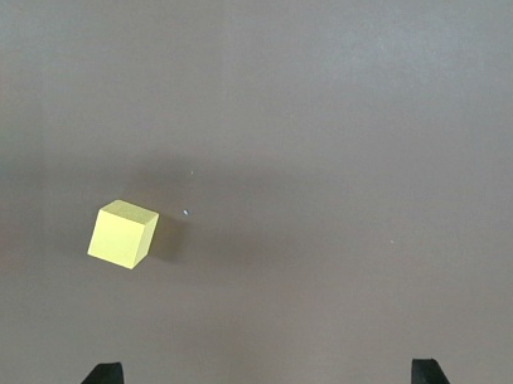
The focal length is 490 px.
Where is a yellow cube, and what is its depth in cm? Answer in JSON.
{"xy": [125, 227], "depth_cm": 60.2}
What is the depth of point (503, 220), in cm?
64.5
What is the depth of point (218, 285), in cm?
67.8
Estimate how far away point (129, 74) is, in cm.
62.5
